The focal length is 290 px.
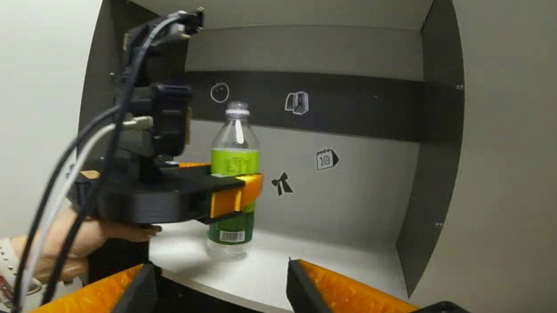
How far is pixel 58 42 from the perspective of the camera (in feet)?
0.877

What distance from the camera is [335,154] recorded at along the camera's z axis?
0.489 meters

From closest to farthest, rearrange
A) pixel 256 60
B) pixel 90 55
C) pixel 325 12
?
pixel 90 55 → pixel 325 12 → pixel 256 60

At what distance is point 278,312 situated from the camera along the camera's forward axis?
10.52 inches

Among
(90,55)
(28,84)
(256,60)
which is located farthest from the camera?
(256,60)

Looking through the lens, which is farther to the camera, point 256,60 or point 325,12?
point 256,60

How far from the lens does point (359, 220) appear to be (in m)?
0.485

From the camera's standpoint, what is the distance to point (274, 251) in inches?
16.15

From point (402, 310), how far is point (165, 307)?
0.522 m

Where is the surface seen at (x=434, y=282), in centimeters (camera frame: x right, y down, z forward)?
(16.4, 14.0, 22.8)

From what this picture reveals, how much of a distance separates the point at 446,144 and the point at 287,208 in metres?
0.318

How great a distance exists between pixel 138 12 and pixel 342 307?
55.3cm

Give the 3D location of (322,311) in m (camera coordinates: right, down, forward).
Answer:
(0.021, 0.071, 0.099)

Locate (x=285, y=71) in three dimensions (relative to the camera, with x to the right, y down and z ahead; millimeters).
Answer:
(17, -176, 505)

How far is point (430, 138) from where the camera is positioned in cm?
36.5

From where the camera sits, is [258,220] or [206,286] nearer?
[206,286]

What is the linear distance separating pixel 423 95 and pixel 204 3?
1.366 feet

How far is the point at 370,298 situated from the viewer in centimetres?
10.0

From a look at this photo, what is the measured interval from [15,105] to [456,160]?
19.39 inches

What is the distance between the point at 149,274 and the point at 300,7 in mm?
467

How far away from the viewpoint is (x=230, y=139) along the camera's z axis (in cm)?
30.2

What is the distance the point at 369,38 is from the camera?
0.457m

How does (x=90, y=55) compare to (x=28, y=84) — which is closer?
(x=28, y=84)
